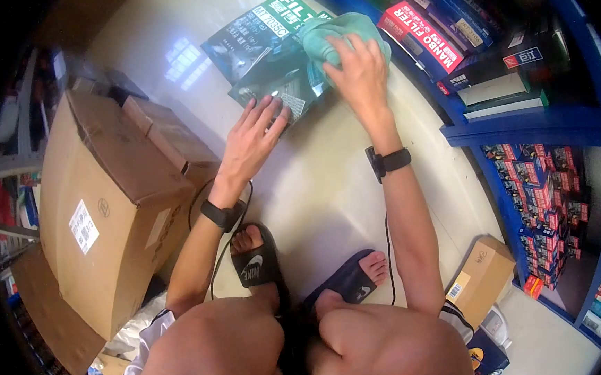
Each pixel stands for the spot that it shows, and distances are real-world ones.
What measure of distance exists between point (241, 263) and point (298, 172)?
0.272 m

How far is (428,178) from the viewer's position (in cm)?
52.9

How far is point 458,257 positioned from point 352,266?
1.292 feet

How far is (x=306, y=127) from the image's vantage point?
0.514 metres

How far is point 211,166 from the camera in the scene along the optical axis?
44.7cm

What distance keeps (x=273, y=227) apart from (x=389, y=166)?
34.0 centimetres

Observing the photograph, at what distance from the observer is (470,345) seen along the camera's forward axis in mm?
458

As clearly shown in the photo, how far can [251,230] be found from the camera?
0.504m

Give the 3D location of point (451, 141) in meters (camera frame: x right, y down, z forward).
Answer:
(0.420, -0.137, 0.481)

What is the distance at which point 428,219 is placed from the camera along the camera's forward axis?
0.286 m

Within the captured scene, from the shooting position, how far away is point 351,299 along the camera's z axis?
1.622 feet

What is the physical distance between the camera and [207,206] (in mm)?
351

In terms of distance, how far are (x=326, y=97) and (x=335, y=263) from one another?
43.7 cm

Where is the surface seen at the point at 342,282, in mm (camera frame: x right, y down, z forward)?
(110, 257, 525)

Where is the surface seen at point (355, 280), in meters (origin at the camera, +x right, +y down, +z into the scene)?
(0.142, 0.244, 0.512)

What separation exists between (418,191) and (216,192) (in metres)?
0.335

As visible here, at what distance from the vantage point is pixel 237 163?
347mm

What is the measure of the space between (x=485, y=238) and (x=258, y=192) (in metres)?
0.750
